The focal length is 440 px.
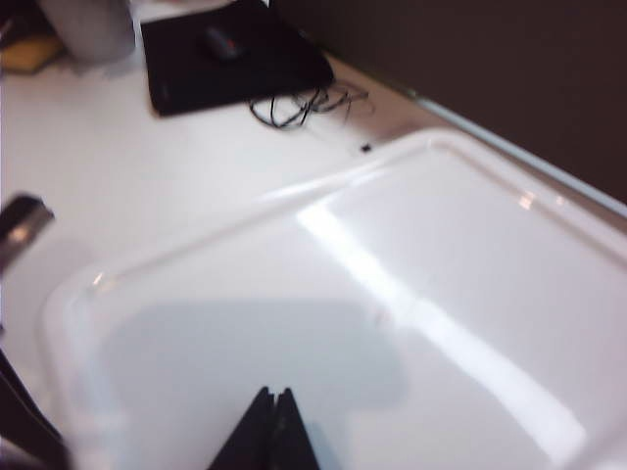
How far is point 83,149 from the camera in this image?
631 mm

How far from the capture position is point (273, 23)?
0.849 metres

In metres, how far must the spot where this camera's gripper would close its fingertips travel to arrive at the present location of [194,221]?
0.442

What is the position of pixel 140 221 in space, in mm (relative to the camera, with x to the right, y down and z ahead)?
(-208, -14, 522)

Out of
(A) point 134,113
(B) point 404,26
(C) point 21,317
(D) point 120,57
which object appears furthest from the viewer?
(D) point 120,57

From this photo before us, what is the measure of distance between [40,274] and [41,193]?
147 millimetres

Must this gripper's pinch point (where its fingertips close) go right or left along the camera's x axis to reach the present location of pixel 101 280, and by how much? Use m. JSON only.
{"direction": "left", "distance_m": 0.204}

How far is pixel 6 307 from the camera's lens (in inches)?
17.49

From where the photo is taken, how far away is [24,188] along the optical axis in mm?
577

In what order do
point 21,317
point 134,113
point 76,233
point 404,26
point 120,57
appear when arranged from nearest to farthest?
point 21,317
point 76,233
point 404,26
point 134,113
point 120,57

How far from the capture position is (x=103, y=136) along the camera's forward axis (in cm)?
65.3

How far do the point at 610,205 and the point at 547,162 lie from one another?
3.24 inches

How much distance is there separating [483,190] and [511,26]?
174mm

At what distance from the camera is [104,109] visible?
708mm

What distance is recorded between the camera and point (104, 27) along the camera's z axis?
30.62 inches

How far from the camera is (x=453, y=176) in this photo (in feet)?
1.732

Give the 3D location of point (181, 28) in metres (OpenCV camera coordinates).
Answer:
(-0.262, -0.391, 0.855)

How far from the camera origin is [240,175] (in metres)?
0.573

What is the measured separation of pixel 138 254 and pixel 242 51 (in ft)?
1.470

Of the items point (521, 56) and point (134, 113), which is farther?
point (134, 113)

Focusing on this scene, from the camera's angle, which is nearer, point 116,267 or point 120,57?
point 116,267

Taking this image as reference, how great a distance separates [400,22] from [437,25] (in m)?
0.069

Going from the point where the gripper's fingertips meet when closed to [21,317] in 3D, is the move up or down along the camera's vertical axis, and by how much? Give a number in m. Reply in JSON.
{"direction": "down", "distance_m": 0.045}

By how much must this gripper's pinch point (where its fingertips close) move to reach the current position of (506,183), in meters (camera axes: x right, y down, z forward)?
(0.226, -0.095, 0.420)

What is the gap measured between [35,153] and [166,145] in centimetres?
18.5

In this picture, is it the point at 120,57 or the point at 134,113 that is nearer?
the point at 134,113

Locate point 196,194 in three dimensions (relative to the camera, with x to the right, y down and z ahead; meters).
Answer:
(-0.152, -0.048, 0.551)
